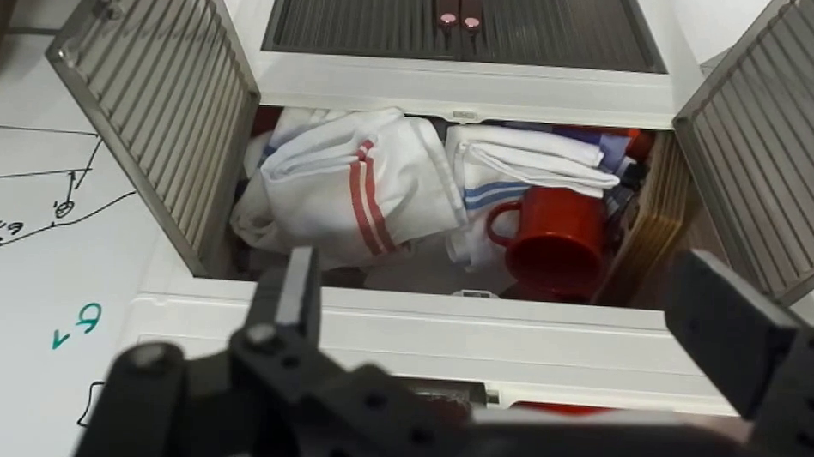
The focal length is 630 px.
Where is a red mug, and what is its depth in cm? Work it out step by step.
Pixel: (555, 237)
Endpoints: (488, 235), (603, 244)
Apparent size = √((603 - 488)² + (244 - 235)²) = 115 px
Actual size ≈ 11.1 cm
Distance from the camera = focal length · actual size / apparent size = 630 · 11.1 / 115 = 60.8 cm
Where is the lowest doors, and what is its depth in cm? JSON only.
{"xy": [456, 6], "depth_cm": 64.8}
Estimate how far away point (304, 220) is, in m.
0.573
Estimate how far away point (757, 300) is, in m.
0.130
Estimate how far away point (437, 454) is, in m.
0.082
